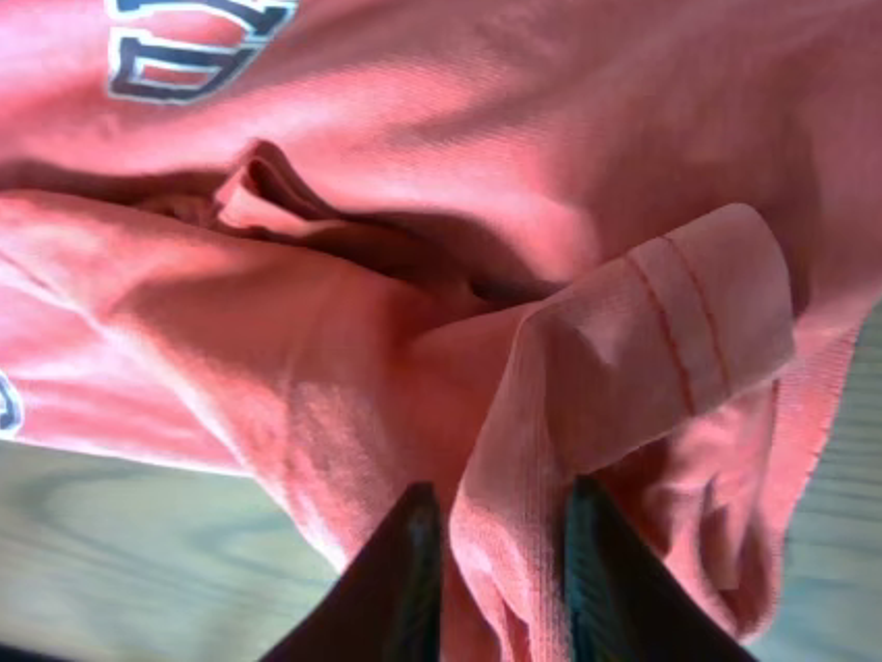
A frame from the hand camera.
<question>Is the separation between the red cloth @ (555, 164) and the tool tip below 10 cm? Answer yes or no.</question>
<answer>Yes</answer>
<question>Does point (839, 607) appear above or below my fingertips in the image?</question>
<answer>Below</answer>
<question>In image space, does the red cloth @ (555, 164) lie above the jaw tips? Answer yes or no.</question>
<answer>Yes</answer>
